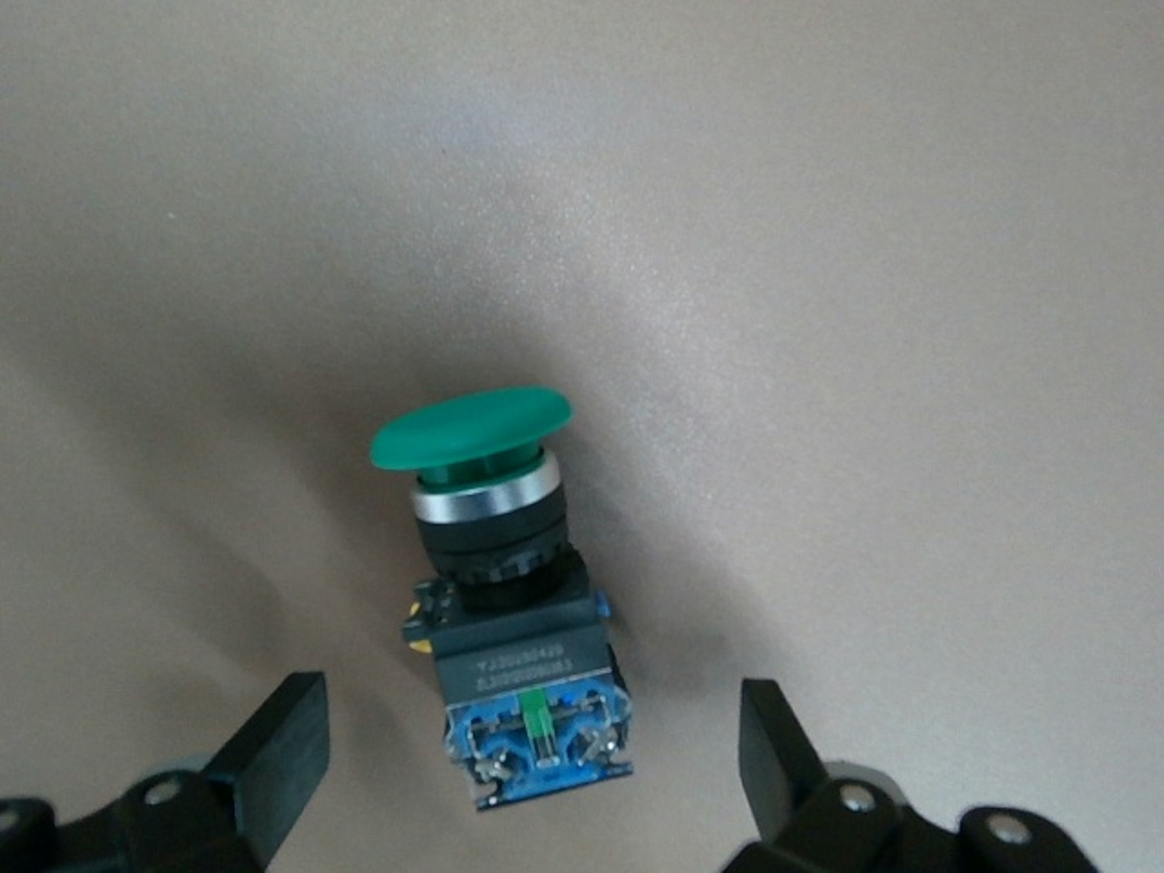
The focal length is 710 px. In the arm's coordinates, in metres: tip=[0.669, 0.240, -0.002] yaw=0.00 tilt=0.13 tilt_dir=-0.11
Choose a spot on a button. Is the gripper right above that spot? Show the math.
Button: at (484, 546)
Where the gripper would land: (540, 695)
Error right in the picture ≈ -0.011 m
Error up in the picture ≈ 0.045 m
Picture right, in the arm's axes = (cos(yaw), sin(yaw)) = (cos(0.00), sin(0.00)) = (1.000, 0.000)
Picture up, in the arm's axes = (-sin(yaw), cos(yaw)) = (0.000, 1.000)
Move = error right × picture right + error up × picture up = -0.011 × (1.000, 0.000) + 0.045 × (0.000, 1.000) = (-0.011, 0.045) m
New position = tip + move = (0.669, 0.240) + (-0.011, 0.045) = (0.658, 0.285) m
Distance to move = √((-0.011)² + 0.045²) = 0.046 m
Lined up (within 0.02 m)? 0.046 ≥ 0.02, so no
